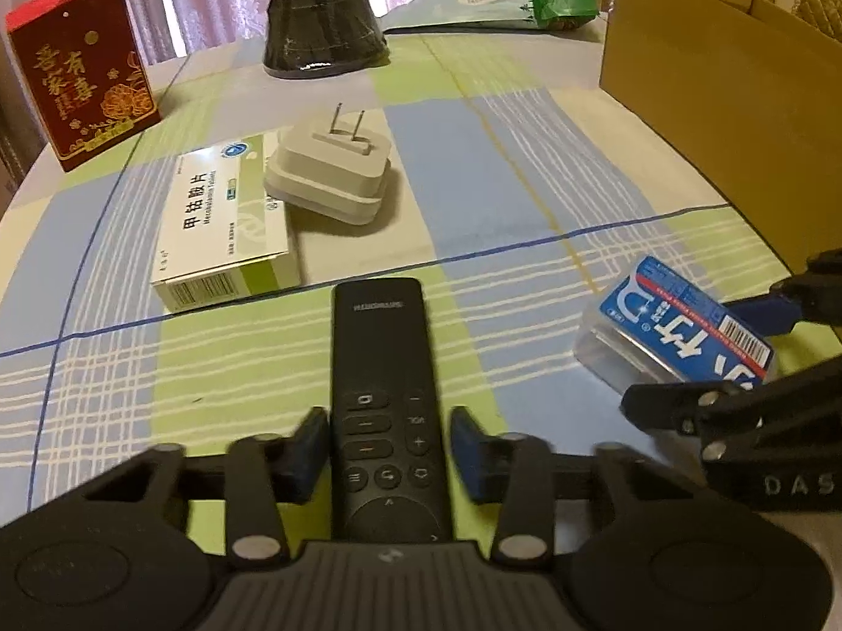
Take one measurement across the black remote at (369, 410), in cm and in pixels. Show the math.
True span: about 3.6 cm
Edge pixels: (332, 411), (437, 409)
Span in the image = sqrt((437 - 332)^2 + (411 - 409)^2) = 105 px
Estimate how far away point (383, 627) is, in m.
0.046
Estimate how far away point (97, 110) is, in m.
0.308
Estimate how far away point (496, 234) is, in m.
0.234
